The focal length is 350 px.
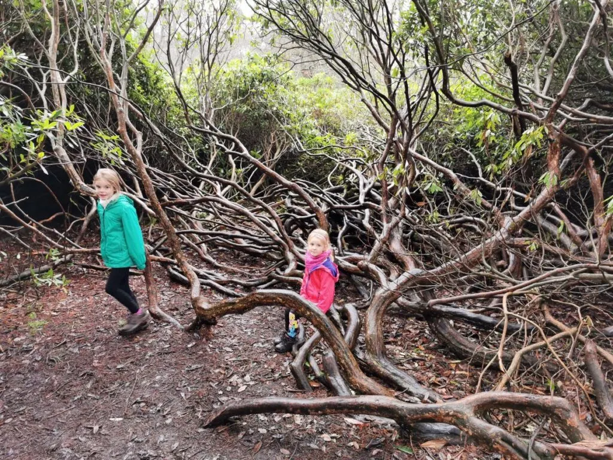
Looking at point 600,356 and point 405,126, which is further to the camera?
point 405,126

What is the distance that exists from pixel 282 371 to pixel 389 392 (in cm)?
98

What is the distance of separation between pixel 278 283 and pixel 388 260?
156cm

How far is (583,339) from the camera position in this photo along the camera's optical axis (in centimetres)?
263

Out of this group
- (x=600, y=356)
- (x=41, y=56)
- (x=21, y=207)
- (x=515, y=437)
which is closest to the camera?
(x=515, y=437)

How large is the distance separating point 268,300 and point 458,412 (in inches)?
56.8

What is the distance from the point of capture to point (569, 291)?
303 centimetres

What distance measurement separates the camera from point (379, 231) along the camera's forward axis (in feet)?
20.9

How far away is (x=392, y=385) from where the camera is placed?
290 centimetres

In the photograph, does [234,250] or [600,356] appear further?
[234,250]

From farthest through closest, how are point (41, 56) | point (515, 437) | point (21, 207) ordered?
point (21, 207) > point (41, 56) > point (515, 437)

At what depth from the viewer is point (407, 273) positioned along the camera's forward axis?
3643 mm

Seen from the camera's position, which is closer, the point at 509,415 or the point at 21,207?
the point at 509,415

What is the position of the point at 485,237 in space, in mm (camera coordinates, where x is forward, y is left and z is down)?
(3107, -1595, 67)

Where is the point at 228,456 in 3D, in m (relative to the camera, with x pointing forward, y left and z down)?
(2.18, 0.49, 1.41)

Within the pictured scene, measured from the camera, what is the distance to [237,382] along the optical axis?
2.88 meters

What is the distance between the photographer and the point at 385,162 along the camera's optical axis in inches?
199

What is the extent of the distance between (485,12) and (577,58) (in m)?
2.05

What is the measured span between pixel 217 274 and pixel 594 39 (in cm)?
559

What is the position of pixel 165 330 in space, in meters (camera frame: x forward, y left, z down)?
(3.43, 1.39, 0.99)

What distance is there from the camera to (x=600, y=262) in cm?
247

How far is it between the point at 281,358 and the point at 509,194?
8.46 feet

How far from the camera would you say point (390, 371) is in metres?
2.96
